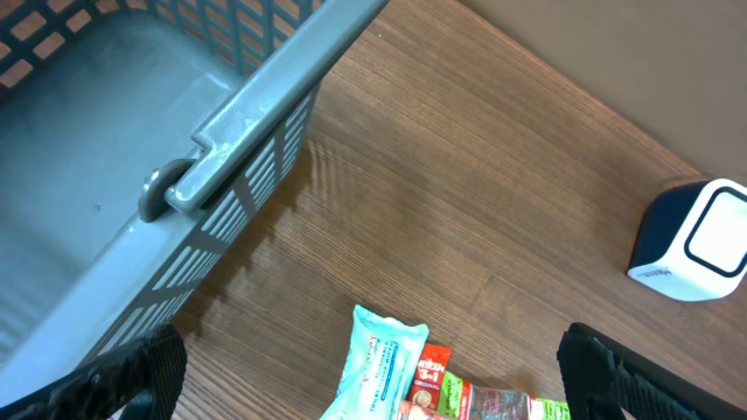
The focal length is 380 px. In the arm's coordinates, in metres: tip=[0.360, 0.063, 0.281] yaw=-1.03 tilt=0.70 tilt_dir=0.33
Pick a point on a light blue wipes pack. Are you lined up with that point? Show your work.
Light blue wipes pack: pixel (388, 343)
Spot straight below the gripper: (319, 310)
Error right in the picture ≈ 0.067 m
Error up in the picture ≈ -0.031 m
Picture right, in the arm's axes = (cos(yaw), sin(yaw)) = (cos(-1.03), sin(-1.03)) = (0.515, -0.857)
Picture up, in the arm's axes = (-sin(yaw), cos(yaw)) = (0.857, 0.515)
Move = error right * picture right + error up * picture up = 0.067 * (0.515, -0.857) + (-0.031) * (0.857, 0.515) = (0.008, -0.073) m
Target = tip + move = (0.360, 0.063) + (0.008, -0.073) = (0.368, -0.010) m
Distance to move = sqrt(0.008^2 + (-0.073)^2) = 0.073 m
Lined up (within 0.02 m)? 0.073 >= 0.02, so no
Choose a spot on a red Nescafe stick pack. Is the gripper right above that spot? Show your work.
Red Nescafe stick pack: pixel (437, 354)
Spot straight below the gripper: (319, 310)
Error right in the picture ≈ 0.120 m
Error up in the picture ≈ -0.043 m
Picture right, in the arm's axes = (cos(yaw), sin(yaw)) = (cos(-1.03), sin(-1.03)) = (0.515, -0.857)
Picture up, in the arm's axes = (-sin(yaw), cos(yaw)) = (0.857, 0.515)
Move = error right * picture right + error up * picture up = 0.120 * (0.515, -0.857) + (-0.043) * (0.857, 0.515) = (0.025, -0.125) m
Target = tip + move = (0.360, 0.063) + (0.025, -0.125) = (0.385, -0.062) m
Distance to move = sqrt(0.025^2 + (-0.125)^2) = 0.127 m
Lined up (within 0.02 m)? 0.127 >= 0.02, so no
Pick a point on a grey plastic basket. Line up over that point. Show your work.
Grey plastic basket: pixel (128, 88)
Spot straight below the gripper: (319, 310)
Error right in the picture ≈ -0.194 m
Error up in the picture ≈ 0.207 m
Picture right, in the arm's axes = (cos(yaw), sin(yaw)) = (cos(-1.03), sin(-1.03)) = (0.515, -0.857)
Picture up, in the arm's axes = (-sin(yaw), cos(yaw)) = (0.857, 0.515)
Move = error right * picture right + error up * picture up = -0.194 * (0.515, -0.857) + 0.207 * (0.857, 0.515) = (0.077, 0.273) m
Target = tip + move = (0.360, 0.063) + (0.077, 0.273) = (0.437, 0.336) m
Distance to move = sqrt(0.077^2 + 0.273^2) = 0.284 m
Lined up to begin with (within 0.02 m)? 0.284 >= 0.02, so no
